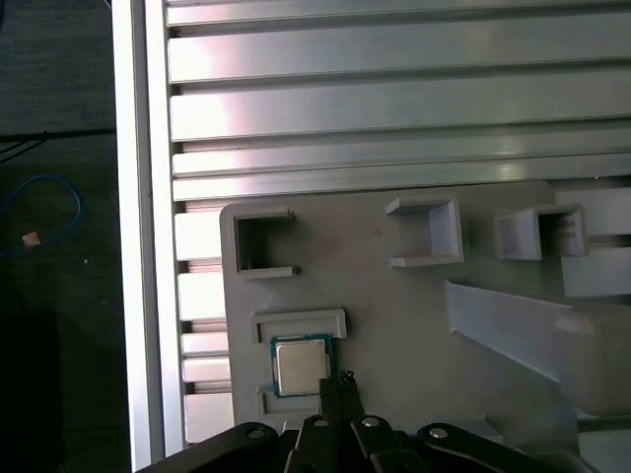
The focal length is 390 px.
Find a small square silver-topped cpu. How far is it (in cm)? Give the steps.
Pixel: (301, 360)
Edge pixels: (300, 339), (303, 395)
Span in pixels = sqrt((303 - 300)^2 + (395 - 339)^2) = 56 px
Actual span: about 3.3 cm
Distance = focal length * actual span / span in pixels = 390 * 3.3 / 56 = 23.0 cm
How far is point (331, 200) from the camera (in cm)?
25.2
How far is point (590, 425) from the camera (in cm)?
25.3
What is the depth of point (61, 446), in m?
1.091
